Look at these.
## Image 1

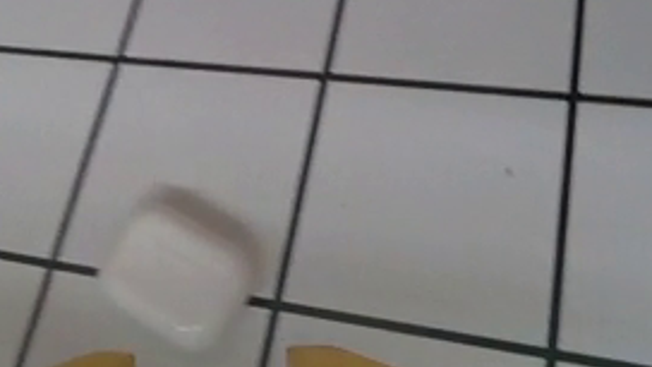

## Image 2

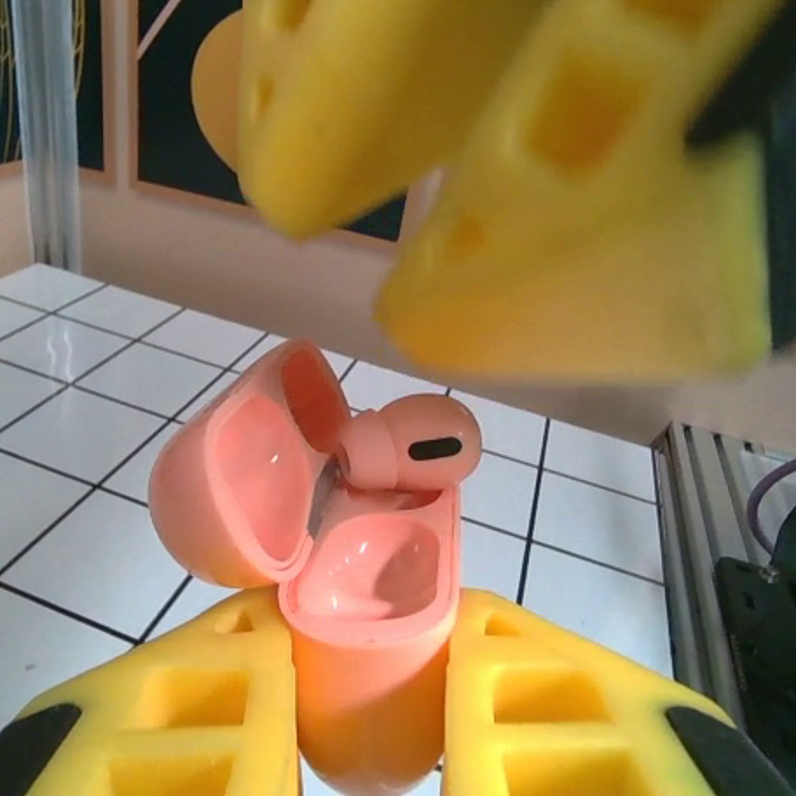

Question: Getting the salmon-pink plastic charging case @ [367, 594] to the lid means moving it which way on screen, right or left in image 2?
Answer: left

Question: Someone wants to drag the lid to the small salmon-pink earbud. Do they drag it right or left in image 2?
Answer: right

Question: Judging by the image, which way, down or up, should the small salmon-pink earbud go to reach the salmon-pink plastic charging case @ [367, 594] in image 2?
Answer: down

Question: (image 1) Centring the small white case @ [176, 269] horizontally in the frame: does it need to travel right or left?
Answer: right

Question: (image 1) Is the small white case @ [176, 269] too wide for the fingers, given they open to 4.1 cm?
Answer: yes

